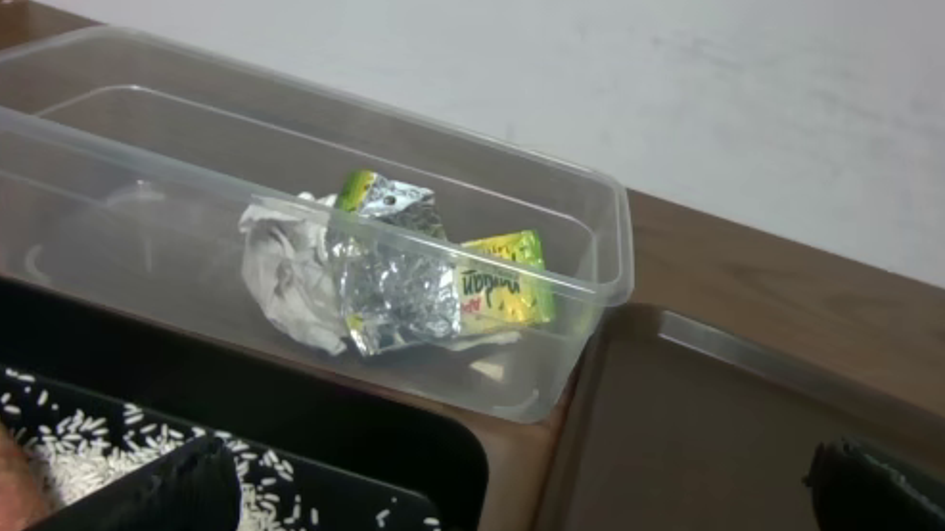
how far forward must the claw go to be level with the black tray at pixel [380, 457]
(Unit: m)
approximately 0.132m
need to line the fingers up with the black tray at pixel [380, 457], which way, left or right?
left
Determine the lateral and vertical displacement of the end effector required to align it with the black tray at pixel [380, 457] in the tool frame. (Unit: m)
0.062m to the left, 0.128m down
